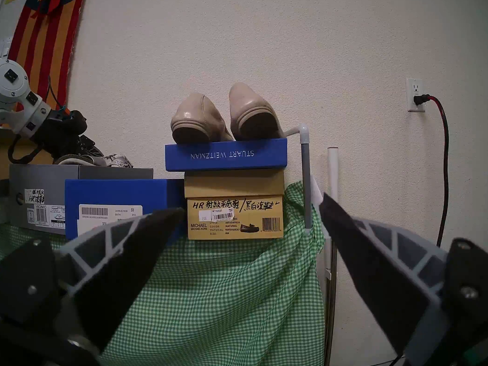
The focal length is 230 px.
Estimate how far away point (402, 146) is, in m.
0.666
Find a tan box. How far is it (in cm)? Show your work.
Position in the image: (237, 203)
Endpoints: (187, 205), (282, 203)
Span in pixels = √((282 − 187)² + (205 − 203)²) = 95 px
Real span ≈ 13.9 cm
Depth = focal length × real span ÷ span in pixels = 230 × 13.9 ÷ 95 = 33.7 cm
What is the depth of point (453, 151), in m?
0.667
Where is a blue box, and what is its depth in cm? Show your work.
Position in the image: (264, 152)
Endpoints: (165, 159), (287, 152)
Span in pixels = √((287 − 165)² + (159 − 152)²) = 122 px
Real span ≈ 16.6 cm
Depth = focal length × real span ÷ span in pixels = 230 × 16.6 ÷ 122 = 31.3 cm
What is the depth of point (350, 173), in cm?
66.2
